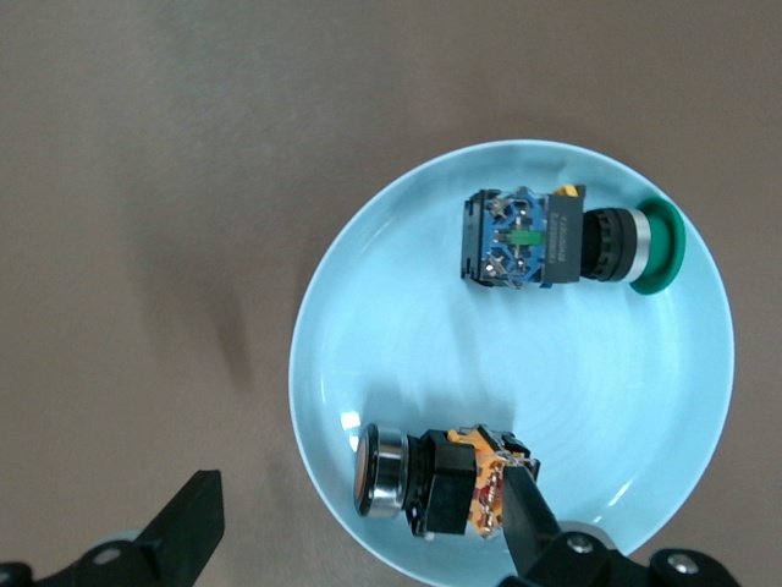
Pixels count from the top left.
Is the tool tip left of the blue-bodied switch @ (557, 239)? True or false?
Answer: True
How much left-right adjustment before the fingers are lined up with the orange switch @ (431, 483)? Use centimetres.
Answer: Right 2.4 cm
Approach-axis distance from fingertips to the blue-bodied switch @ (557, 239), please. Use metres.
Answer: 0.012 m
